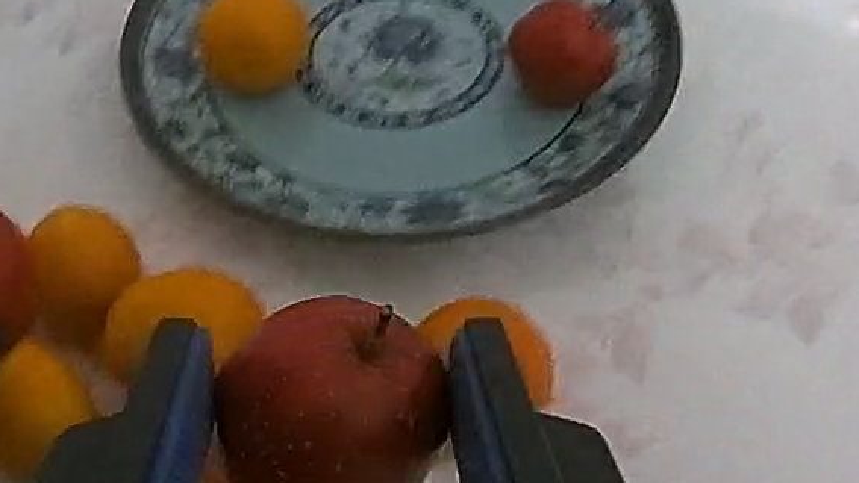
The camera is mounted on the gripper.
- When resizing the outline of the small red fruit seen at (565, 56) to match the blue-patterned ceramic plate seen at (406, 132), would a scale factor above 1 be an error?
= no
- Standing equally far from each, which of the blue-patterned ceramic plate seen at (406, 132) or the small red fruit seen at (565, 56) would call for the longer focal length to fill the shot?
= the small red fruit
